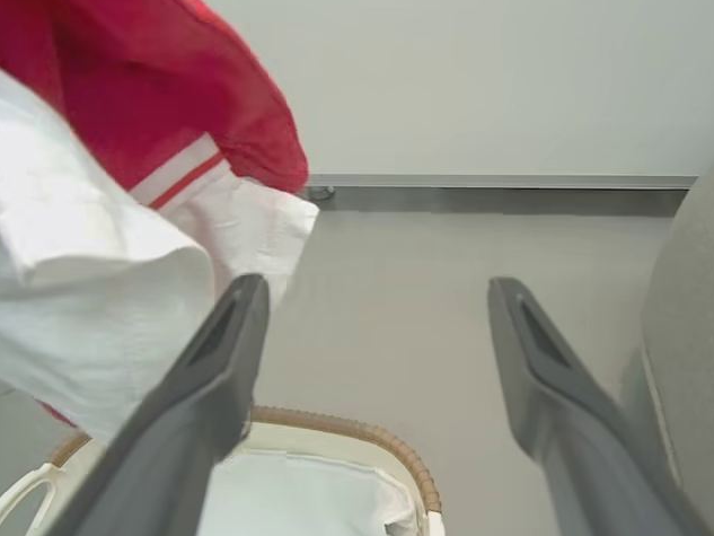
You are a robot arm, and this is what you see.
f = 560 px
For this image, determine the depth of the basket located at x=359, y=432. No need to be exact. Reply in plain English.
The estimated depth of the basket located at x=359, y=432 from the camera is 400 millimetres.
Point x=590, y=43: more than 1000 millimetres from the lens or not?
No
Along the viewing direction, how far away is point x=329, y=47? No need to be exact. Reply in plain English.
The estimated depth of point x=329, y=47 from the camera is 624 millimetres.
Find the real distance, not the image one, between point x=590, y=43 and point x=591, y=24. No need to be exact. Reply in plain English.
Going straight from point x=590, y=43 to point x=591, y=24 covers 21 millimetres.
Say the depth of the red garment located at x=87, y=11. No need to be exact. Reply in plain English.
In this image, the depth of the red garment located at x=87, y=11 is roughly 132 millimetres.
